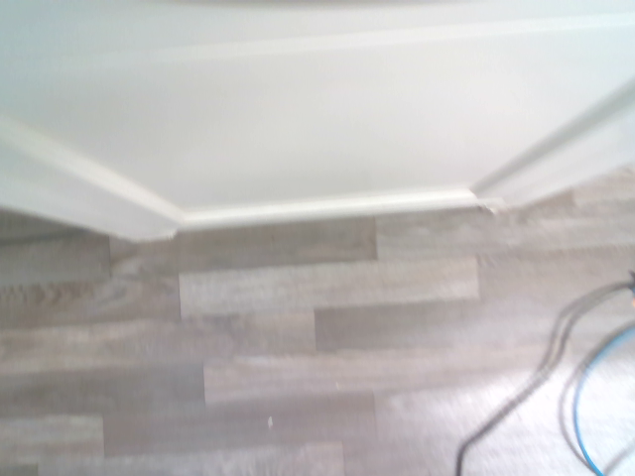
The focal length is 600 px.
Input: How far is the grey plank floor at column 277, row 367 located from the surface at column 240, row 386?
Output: 2.4 in.
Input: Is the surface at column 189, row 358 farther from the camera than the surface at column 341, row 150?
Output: Yes.
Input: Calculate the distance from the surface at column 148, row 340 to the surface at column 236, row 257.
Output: 7.2 in.
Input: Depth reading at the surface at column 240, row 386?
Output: 36.1 in.
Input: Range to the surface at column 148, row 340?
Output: 36.2 in.
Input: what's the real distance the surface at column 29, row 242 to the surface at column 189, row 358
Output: 11.9 in.
